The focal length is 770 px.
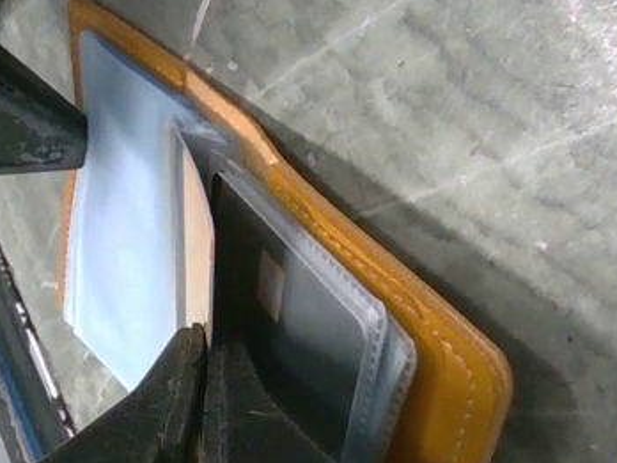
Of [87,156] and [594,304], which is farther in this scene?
[87,156]

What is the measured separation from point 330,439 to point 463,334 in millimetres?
33

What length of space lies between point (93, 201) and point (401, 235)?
0.110 metres

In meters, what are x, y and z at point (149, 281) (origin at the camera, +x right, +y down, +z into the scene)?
(-0.040, 0.013, 0.191)

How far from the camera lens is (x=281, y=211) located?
139 mm

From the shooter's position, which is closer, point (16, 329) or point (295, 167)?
point (295, 167)

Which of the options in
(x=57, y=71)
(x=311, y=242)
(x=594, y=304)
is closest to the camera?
(x=594, y=304)

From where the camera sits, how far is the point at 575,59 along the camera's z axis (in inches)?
3.78

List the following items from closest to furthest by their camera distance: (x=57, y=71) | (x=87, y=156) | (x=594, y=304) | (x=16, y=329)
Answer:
(x=594, y=304), (x=87, y=156), (x=57, y=71), (x=16, y=329)

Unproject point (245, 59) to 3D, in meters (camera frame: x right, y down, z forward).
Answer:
(-0.013, -0.034, 0.151)

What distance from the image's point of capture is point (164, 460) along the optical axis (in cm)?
8.2

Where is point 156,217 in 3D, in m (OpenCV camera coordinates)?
(-0.036, -0.003, 0.181)

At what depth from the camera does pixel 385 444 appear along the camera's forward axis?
12.2 centimetres

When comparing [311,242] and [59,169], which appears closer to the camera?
[311,242]

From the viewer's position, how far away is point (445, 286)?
12.2cm

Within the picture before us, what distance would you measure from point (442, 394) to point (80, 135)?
0.415ft

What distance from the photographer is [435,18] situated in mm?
112

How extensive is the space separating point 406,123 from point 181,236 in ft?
0.225

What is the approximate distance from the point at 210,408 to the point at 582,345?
0.163 feet

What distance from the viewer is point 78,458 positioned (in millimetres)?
82

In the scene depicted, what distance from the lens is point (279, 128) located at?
147 millimetres

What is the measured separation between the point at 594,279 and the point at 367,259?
0.037m

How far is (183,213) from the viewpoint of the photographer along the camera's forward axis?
169 mm
